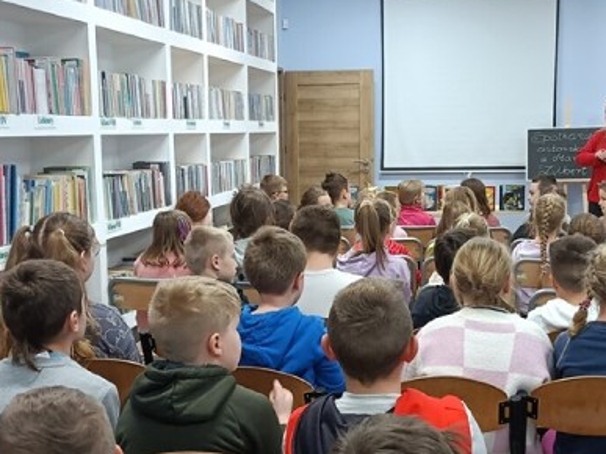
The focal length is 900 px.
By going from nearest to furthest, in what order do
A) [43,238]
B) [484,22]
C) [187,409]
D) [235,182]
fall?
[187,409] < [43,238] < [235,182] < [484,22]

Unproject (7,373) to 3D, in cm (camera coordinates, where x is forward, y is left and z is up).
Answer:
(231, 75, -38)

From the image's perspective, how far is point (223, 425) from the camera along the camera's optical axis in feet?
6.62

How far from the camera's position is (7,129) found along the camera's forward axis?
3883 millimetres

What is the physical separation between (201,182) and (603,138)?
3.13 metres

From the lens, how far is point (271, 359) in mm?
2816

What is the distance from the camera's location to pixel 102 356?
3059mm

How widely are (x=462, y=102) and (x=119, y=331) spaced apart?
8021 millimetres

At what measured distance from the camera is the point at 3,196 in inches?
156

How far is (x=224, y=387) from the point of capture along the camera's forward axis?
203 centimetres

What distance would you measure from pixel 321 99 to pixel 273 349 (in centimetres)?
804

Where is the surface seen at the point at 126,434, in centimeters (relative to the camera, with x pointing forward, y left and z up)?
(208, 41, -48)

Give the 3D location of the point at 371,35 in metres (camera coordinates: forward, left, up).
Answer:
(10.76, -0.83, 2.27)

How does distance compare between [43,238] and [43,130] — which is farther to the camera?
[43,130]

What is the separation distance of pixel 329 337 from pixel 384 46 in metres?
9.06

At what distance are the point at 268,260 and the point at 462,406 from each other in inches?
43.0

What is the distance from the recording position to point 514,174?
10614 millimetres

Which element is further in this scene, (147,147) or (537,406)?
(147,147)

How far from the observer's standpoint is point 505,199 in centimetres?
1063

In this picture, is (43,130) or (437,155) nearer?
(43,130)

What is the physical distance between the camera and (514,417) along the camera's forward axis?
233cm

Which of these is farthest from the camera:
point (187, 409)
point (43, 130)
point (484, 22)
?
point (484, 22)

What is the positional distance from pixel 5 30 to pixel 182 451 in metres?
3.27
